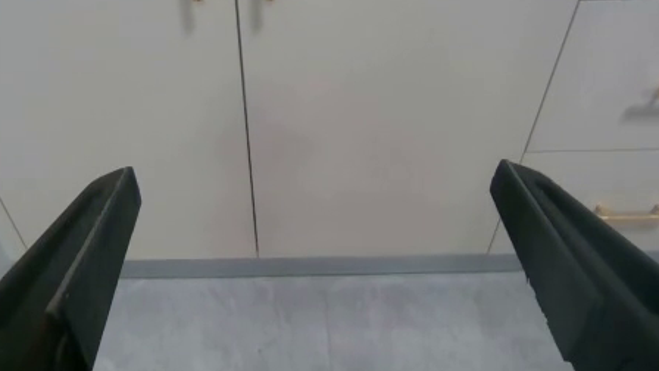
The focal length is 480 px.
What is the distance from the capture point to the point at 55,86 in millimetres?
595

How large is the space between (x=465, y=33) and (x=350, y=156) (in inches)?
9.07

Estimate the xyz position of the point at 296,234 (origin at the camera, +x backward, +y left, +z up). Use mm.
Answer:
(-831, 59, -86)

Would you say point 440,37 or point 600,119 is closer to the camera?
point 440,37

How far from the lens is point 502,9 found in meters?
0.607

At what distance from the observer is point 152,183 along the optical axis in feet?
2.359

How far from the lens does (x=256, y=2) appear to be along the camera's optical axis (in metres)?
0.567

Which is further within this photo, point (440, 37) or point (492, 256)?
point (492, 256)

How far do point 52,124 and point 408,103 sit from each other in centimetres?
49.8

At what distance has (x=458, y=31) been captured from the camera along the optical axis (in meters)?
0.620

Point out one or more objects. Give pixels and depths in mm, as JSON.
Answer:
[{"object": "double doors", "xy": [240, 78], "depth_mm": 626}]

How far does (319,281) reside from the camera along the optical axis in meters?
0.964

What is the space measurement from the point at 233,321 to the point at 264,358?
3.86 inches

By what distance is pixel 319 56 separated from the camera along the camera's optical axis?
620mm

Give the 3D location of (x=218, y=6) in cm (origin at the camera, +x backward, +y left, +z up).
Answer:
(-56.2, 13.3, 21.4)

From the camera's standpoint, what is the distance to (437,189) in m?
0.788

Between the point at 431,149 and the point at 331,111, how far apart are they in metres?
0.169

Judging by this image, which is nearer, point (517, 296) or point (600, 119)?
point (600, 119)
